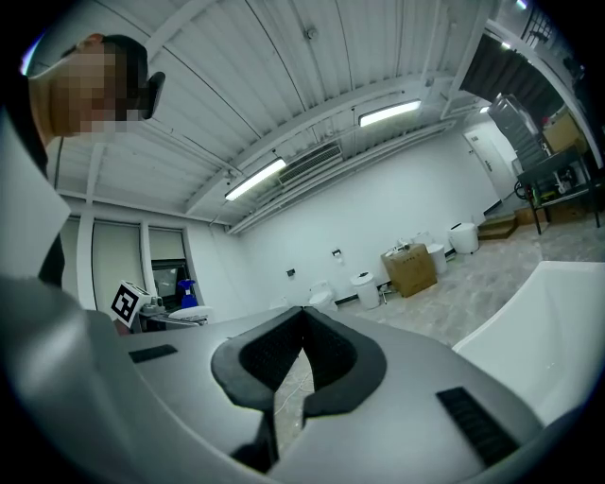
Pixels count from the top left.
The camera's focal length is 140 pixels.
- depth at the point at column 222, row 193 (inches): 101.9
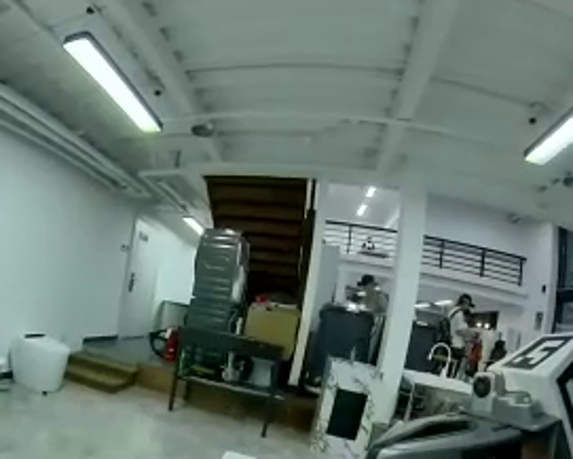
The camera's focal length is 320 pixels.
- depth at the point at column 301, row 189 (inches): 171.3
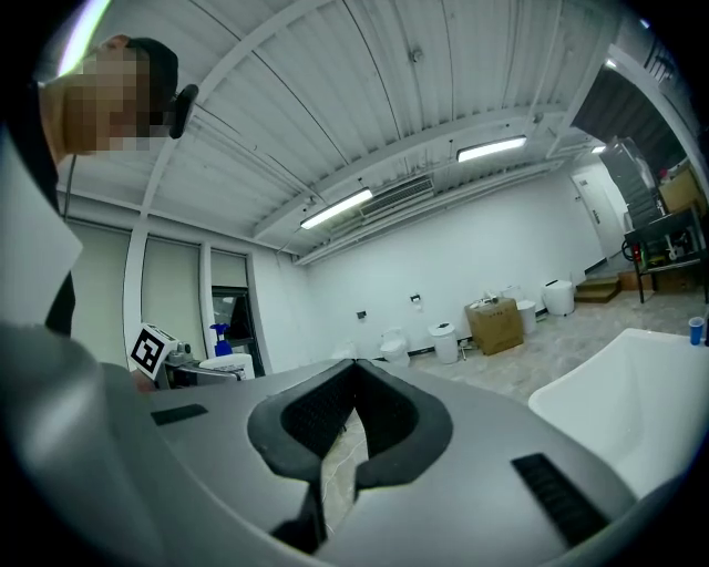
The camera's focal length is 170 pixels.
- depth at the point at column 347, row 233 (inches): 132.9
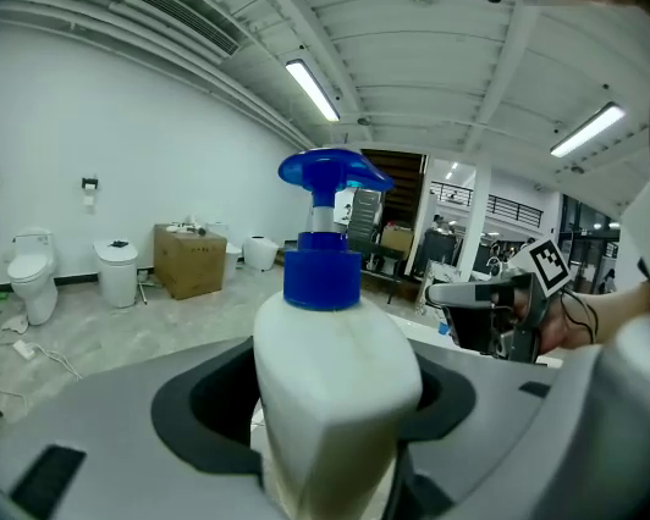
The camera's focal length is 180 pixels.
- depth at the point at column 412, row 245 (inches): 130.7
